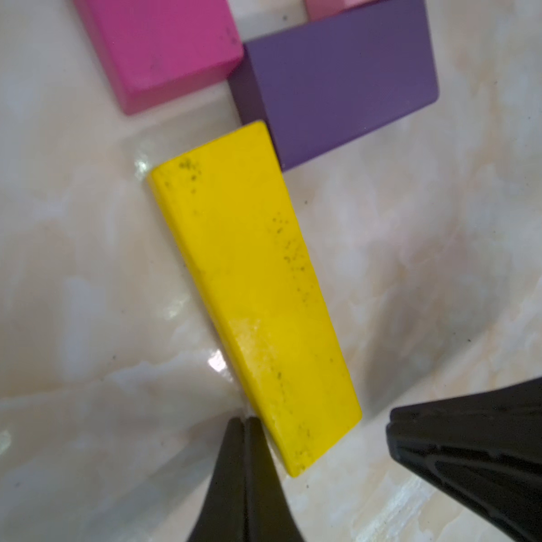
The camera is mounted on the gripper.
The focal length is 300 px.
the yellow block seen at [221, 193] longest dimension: 85 millimetres
